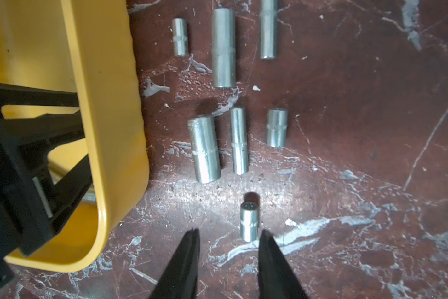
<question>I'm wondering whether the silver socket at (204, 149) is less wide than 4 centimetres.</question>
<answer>yep</answer>
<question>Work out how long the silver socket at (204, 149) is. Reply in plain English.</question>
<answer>Estimated 4.7 centimetres.</answer>
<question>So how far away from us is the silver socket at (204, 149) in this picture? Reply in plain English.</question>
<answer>Roughly 15.8 centimetres.</answer>
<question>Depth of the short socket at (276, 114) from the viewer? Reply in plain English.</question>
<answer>It's 14.5 centimetres away.</answer>
